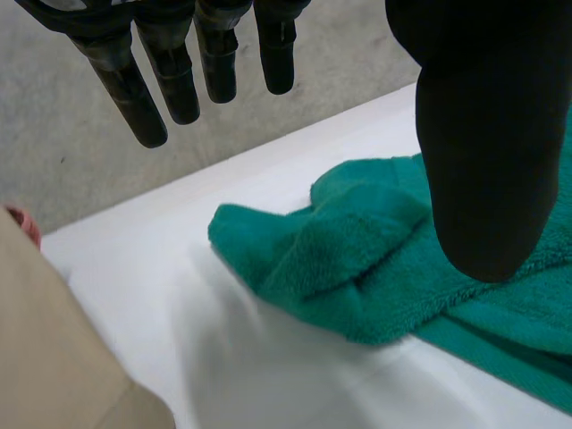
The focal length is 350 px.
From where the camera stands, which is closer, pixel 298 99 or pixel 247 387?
pixel 247 387

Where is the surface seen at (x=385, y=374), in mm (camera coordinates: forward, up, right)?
(165, -74, 47)

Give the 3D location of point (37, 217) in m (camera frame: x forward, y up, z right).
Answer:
(0.563, 0.000, -0.403)

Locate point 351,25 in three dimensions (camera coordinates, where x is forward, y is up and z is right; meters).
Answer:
(0.676, 0.373, 0.126)

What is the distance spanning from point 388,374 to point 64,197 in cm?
58.7

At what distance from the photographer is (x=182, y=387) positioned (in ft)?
0.628

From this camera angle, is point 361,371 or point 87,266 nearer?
point 361,371

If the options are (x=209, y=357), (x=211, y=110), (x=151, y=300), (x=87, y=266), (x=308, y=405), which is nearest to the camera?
(x=308, y=405)

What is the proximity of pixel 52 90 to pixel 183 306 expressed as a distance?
0.454 metres

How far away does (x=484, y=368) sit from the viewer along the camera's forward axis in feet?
0.513

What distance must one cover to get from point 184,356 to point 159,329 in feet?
0.137

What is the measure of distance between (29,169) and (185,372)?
506 millimetres

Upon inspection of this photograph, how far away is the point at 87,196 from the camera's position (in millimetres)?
582

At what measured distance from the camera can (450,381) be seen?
0.154 metres

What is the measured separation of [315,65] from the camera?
672mm

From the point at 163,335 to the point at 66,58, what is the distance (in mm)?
483

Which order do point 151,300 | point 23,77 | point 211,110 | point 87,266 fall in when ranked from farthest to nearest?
1. point 211,110
2. point 23,77
3. point 87,266
4. point 151,300

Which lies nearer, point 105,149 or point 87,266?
point 87,266

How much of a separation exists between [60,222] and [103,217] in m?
0.090

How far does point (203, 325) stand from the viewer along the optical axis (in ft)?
0.762

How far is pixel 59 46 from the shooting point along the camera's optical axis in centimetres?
50.4

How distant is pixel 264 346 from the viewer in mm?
200

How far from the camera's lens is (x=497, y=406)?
0.461 ft
